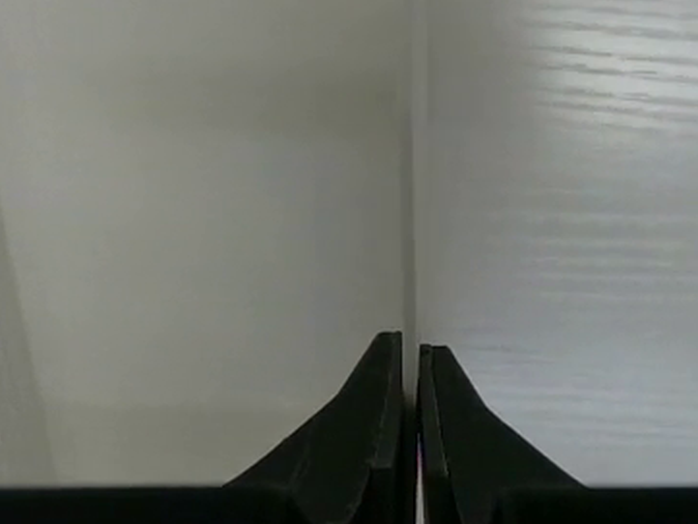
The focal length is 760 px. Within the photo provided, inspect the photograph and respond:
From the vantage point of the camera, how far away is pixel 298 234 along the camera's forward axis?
0.690 feet

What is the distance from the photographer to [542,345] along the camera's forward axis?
221 millimetres

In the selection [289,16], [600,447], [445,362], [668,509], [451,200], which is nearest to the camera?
[668,509]

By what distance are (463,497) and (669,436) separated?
0.179 m

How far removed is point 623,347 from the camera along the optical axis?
21.7 cm

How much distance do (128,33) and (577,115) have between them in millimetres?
117

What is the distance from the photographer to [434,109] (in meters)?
0.202

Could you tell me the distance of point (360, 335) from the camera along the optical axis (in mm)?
220

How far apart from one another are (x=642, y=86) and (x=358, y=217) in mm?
83

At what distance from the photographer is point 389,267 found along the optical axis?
0.698 ft

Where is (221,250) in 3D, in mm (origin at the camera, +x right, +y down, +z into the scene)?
(-35, -3, 214)

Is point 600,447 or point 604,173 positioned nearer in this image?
point 604,173

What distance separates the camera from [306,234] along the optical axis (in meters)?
0.210

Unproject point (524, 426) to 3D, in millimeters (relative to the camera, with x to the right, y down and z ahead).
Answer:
(54, 50, 230)

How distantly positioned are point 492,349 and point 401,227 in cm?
4.7

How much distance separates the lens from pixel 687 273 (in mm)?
207

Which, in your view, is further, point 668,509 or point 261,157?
point 261,157

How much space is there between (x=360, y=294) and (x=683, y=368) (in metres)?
0.098

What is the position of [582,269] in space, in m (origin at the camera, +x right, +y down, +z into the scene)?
(0.066, 0.002, 0.211)

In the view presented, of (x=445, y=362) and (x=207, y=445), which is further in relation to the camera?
(x=207, y=445)

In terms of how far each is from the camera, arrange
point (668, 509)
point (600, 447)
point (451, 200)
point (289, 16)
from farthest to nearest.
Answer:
point (600, 447) → point (451, 200) → point (289, 16) → point (668, 509)

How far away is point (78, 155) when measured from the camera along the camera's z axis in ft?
0.677

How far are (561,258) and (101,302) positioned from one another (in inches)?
5.13
